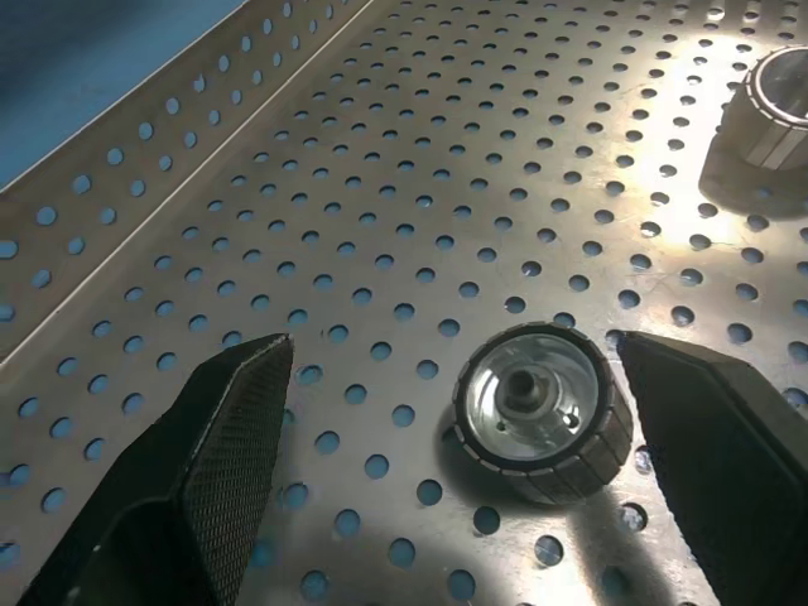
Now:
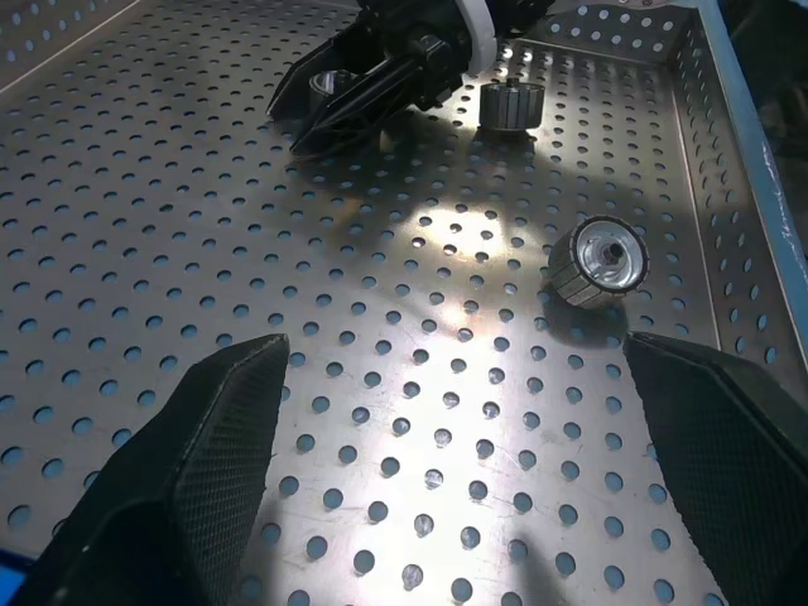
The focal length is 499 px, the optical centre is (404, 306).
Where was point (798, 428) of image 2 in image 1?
on the gripper
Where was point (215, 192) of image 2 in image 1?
[578, 272]
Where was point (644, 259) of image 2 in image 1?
out of view
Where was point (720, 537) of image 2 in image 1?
on the gripper
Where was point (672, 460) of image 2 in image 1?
on the gripper
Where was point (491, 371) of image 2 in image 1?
out of view
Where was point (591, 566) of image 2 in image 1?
out of view
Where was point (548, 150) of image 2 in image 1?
out of view
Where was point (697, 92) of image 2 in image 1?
out of view
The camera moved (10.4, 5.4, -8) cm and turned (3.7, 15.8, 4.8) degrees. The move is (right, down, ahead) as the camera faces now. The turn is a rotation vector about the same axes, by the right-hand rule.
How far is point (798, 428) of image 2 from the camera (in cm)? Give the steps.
Same point in image 1: it moves with the camera, so can't triangulate
Depth ≈ 6.3 cm
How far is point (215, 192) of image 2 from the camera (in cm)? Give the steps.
Same point in image 1: (578, 272)
Lens distortion: small
Without the rotation = (578, 272) rotated by (-3.7, -15.8, -4.8) degrees = (432, 297)
Shift in x = 432 − 215 = 217 px
Pixels from centre = 432 − 404 = 28 px
Depth = (focal length × move right − pixels from centre × move ahead) / shift = (499 × 10.4 − 28 × (-8)) / 217 = (5189.6 − (-224)) / 217 = 5413.6 / 217 = 24.9 cm
